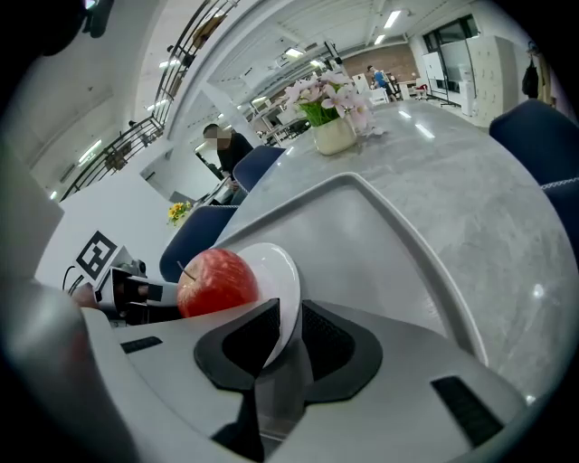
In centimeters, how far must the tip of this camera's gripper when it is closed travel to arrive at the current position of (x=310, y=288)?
3.6

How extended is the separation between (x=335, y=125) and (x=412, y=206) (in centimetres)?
25.0

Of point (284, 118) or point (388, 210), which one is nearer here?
point (388, 210)

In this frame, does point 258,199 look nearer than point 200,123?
Yes

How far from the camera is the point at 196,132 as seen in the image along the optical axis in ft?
11.62

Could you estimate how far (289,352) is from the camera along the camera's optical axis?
0.368 ft

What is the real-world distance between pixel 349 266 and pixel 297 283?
0.177 feet

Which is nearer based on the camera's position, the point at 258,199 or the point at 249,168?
the point at 258,199

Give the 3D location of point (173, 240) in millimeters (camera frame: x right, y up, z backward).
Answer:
(-394, -21, -377)

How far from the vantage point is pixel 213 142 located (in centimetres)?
120.8

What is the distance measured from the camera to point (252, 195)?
423mm

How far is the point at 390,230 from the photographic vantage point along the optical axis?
4.58 inches

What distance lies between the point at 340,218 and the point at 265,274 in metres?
0.11

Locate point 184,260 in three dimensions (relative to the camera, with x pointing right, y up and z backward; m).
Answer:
(-0.353, -0.087, -0.382)

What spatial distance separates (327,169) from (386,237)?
0.22 meters

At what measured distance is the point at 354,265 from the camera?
0.12m

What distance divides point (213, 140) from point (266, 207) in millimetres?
1506

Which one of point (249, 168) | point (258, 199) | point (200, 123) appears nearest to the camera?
point (258, 199)

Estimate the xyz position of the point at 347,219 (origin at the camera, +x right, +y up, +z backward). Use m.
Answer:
(0.067, 0.018, -0.154)

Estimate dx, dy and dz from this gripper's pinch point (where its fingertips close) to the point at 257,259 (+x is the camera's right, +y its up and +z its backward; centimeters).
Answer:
(-3.5, 2.1, -6.4)

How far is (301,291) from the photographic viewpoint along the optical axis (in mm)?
133

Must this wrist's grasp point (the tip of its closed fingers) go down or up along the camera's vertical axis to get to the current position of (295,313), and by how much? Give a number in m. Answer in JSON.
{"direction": "down", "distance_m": 0.024}

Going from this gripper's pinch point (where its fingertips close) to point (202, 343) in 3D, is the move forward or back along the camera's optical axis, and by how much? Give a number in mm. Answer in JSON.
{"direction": "back", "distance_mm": 60}

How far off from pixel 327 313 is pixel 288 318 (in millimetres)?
60

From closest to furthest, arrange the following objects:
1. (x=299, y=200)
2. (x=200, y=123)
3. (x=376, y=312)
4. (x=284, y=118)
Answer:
(x=376, y=312), (x=299, y=200), (x=284, y=118), (x=200, y=123)

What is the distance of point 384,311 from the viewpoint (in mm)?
86

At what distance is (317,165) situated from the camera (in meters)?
0.32
